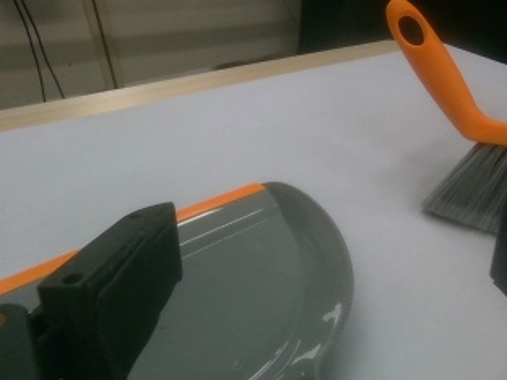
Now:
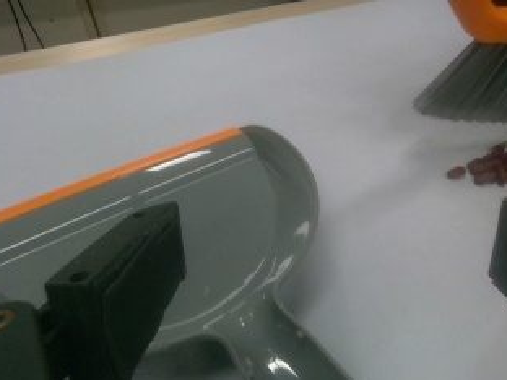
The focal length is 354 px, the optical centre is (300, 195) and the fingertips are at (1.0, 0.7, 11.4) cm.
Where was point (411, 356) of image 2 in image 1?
out of view
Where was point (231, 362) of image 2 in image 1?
out of view
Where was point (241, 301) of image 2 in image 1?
[275, 376]
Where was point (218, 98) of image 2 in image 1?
[239, 152]
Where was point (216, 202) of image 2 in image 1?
[241, 264]
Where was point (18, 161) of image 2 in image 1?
[41, 218]
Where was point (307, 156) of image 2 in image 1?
[337, 223]
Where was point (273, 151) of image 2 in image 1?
[299, 212]
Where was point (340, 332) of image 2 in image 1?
out of view
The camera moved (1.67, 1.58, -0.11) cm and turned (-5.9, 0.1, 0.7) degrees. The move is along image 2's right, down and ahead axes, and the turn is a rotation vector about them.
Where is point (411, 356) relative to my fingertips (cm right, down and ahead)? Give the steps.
Match in image 1: out of view, so can't triangulate
Depth by eye ~ 16.3 cm
Right of the camera = (x - centre x) * depth / focal length = (411 - 300) * 16.3 / 354 = 5.1 cm
Down from the camera = (y - centre y) * depth / focal length = (356 - 195) * 16.3 / 354 = 7.4 cm
From the fingertips = (right, down, depth) - fingertips = (5.1, 7.4, 16.3) - (1.0, 0.7, 11.4) = (4.1, 6.7, 4.9) cm
Between the fingers? no
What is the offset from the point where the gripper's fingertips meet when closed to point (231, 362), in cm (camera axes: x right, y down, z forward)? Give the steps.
Match in image 1: out of view, so can't triangulate
Depth by eye ~ 15.4 cm
Right of the camera = (x - centre x) * depth / focal length = (231 - 300) * 15.4 / 354 = -3.0 cm
Down from the camera = (y - centre y) * depth / focal length = (362 - 195) * 15.4 / 354 = 7.3 cm
From the fingertips = (right, down, depth) - fingertips = (-3.0, 7.3, 15.4) - (1.0, 0.7, 11.4) = (-4.0, 6.6, 4.0) cm
Between the fingers? no
